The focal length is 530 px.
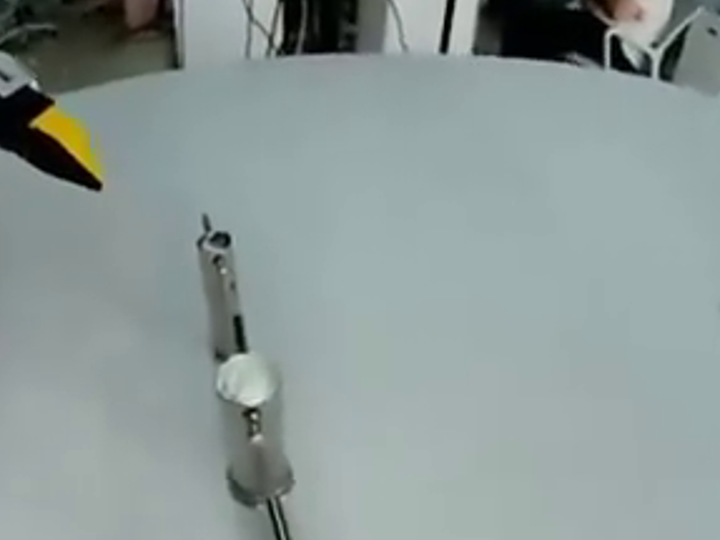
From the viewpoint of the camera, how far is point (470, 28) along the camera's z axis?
6.580ft

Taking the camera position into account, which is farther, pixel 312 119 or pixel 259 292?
pixel 312 119

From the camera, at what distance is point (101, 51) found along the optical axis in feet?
10.186

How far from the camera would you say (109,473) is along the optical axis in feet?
0.601

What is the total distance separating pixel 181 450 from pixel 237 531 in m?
0.042

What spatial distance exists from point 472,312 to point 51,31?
4660 mm

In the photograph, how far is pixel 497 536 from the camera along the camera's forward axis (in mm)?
180

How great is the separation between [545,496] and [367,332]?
0.111 metres

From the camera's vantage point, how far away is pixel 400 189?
35.5cm

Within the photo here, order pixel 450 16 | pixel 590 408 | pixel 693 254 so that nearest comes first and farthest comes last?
pixel 590 408, pixel 693 254, pixel 450 16

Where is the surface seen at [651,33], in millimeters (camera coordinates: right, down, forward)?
(1321, -1115, 1979)

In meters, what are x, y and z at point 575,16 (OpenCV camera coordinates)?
(0.989, -1.177, 2.084)

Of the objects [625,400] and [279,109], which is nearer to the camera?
[625,400]

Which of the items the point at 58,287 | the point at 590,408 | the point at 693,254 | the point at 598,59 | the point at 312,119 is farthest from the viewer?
the point at 598,59

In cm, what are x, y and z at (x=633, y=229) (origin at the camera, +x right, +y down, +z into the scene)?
(20.1, -3.7, 35.7)

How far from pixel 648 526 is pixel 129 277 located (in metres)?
0.285

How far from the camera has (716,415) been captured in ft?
0.769

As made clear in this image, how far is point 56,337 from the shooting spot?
23.4cm

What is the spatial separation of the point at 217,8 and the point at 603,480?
76.96 inches

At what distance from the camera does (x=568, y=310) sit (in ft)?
0.920

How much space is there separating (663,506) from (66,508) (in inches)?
10.02

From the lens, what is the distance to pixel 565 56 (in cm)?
216.9

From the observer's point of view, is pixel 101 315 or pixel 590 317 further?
pixel 590 317
